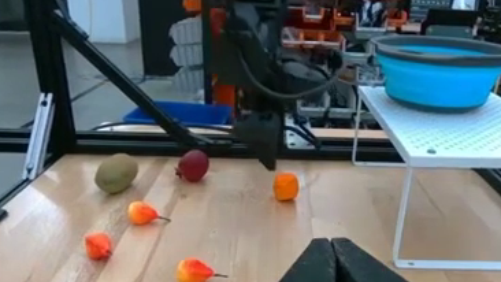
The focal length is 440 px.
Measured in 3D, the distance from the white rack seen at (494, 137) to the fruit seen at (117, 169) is 49.9 cm.
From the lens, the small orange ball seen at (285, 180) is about 63.1 cm away.
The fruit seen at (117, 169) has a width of 5.0 cm.
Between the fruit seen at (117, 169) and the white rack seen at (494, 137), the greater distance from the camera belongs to the fruit.
